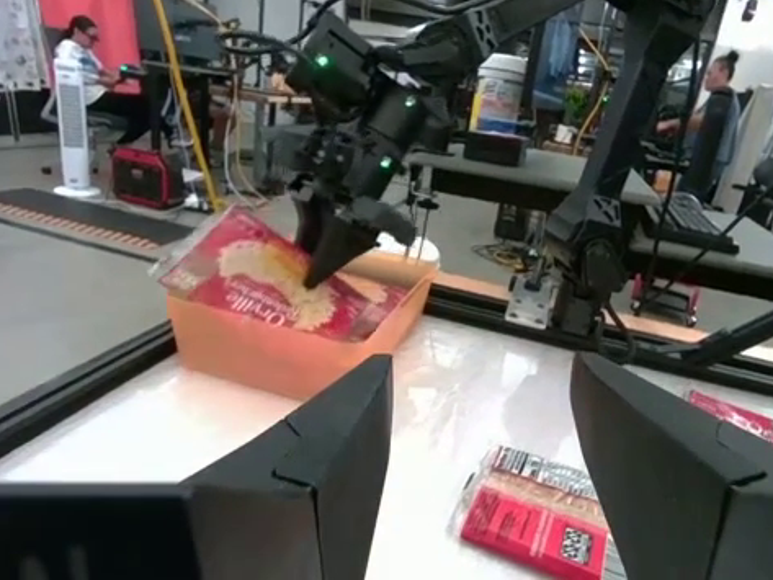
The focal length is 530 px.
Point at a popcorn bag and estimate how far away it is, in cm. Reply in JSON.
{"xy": [273, 335], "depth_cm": 42.8}
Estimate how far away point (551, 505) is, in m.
0.354
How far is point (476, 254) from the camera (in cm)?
373.2
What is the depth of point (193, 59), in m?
4.248
